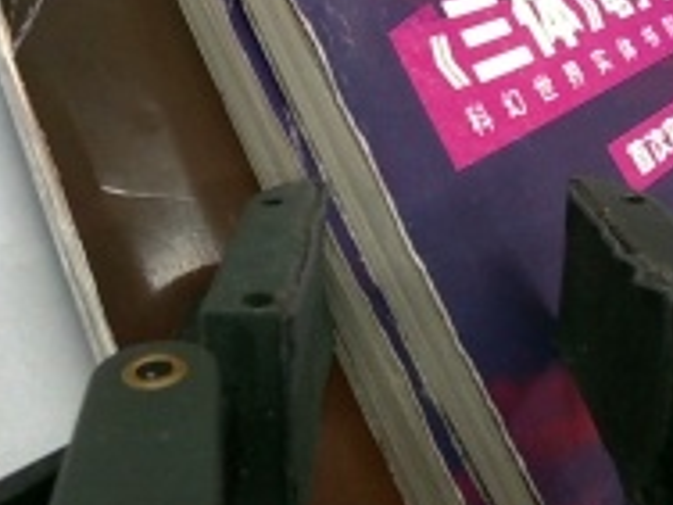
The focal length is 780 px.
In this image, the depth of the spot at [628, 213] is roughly 9 centimeters.
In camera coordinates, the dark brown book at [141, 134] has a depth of 9 centimeters.
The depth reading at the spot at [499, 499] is 9 centimeters.
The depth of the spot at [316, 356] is 8 centimeters.
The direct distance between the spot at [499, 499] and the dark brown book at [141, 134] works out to 6 centimeters.
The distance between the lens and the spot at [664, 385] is 7 centimeters.
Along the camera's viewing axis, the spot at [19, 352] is 10 centimeters out.
